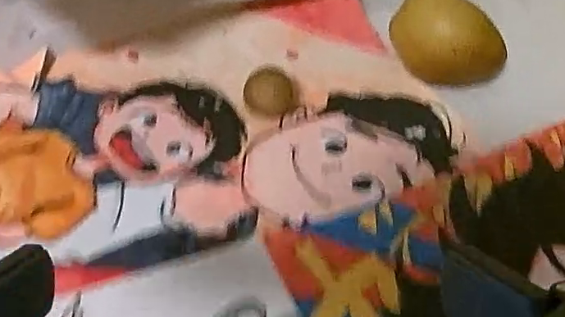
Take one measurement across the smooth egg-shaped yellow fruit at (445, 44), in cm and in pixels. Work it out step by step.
True size ≈ 5.4 cm
Edges: (423, 81), (472, 2)
Size in the image = √((472 − 423)² + (81 − 2)²) = 93 px
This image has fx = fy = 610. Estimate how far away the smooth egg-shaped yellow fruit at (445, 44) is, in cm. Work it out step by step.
Depth = focal length × true size / size in the image = 610 × 5.4 / 93 = 35.4 cm
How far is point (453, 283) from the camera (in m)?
0.131
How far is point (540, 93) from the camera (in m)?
0.349
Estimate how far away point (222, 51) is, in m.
0.365
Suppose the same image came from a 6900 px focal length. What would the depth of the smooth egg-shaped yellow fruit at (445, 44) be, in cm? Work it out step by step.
Depth = focal length × true size / size in the image = 6900 × 5.4 / 93 = 400.6 cm
